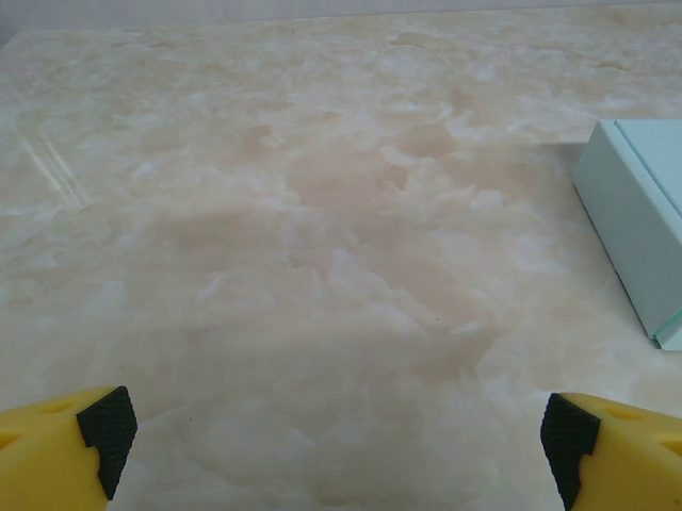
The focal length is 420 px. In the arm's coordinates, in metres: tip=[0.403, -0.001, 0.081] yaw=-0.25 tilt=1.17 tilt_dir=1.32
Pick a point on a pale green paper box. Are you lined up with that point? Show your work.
Pale green paper box: pixel (629, 175)
Where the gripper would land if it went straight down: (336, 485)
Offset right in the image: about 0.131 m
Offset up in the image: about 0.115 m
Image right, in the arm's axes = (cos(yaw), sin(yaw)) = (cos(-0.25), sin(-0.25)) = (0.969, -0.247)
Image up, in the arm's axes = (-sin(yaw), cos(yaw)) = (0.247, 0.969)
Move = offset right * image right + offset up * image up = 0.131 * (0.969, -0.247) + 0.115 * (0.247, 0.969) = (0.155, 0.079) m
Target = tip + move = (0.403, -0.001) + (0.155, 0.079) = (0.558, 0.078) m
Length of the move = sqrt(0.155^2 + 0.079^2) = 0.174 m
Lined up (within 0.02 m)? 0.174 >= 0.02, so no
